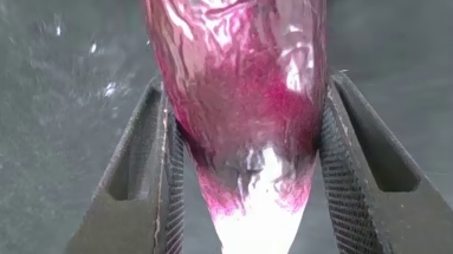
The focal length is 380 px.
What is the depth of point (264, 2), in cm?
7.8
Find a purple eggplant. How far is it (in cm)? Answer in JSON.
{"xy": [233, 11], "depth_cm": 7.8}
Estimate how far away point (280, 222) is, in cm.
11.9
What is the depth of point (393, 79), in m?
0.172
